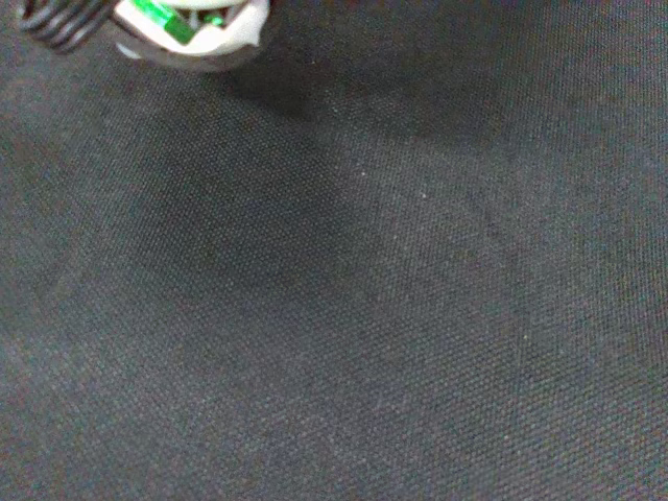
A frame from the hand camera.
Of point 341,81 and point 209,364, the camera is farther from point 341,81.
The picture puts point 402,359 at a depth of ten centimetres.
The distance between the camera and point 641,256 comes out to eleven centimetres.
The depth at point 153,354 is ten centimetres.
